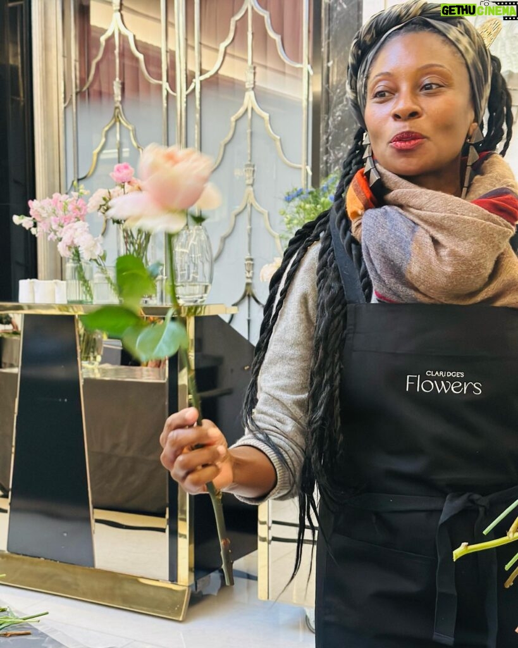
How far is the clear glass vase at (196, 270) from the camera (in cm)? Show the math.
Edge pixels: (191, 224), (196, 305)
True size ≈ 28.6 cm
Size in pixels = √((196 - 191)² + (305 - 224)²) = 81 px
Focal length ≈ 710 px
Distance = focal length × true size / size in pixels = 710 × 28.6 / 81 = 250.7 cm
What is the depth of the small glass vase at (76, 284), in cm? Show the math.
Edge pixels: (74, 261), (74, 303)
True size ≈ 16.0 cm
Size in pixels = 303 - 261 = 42 px
Distance = focal length × true size / size in pixels = 710 × 16.0 / 42 = 270.5 cm
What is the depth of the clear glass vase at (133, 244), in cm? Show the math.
Edge pixels: (117, 224), (147, 264)
True size ≈ 18.7 cm
Size in pixels = √((147 - 117)² + (264 - 224)²) = 50 px
Distance = focal length × true size / size in pixels = 710 × 18.7 / 50 = 265.5 cm
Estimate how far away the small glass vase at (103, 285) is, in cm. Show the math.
Edge pixels: (107, 266), (107, 304)
True size ≈ 14.4 cm
Size in pixels = 304 - 266 = 38 px
Distance = focal length × true size / size in pixels = 710 × 14.4 / 38 = 269.1 cm
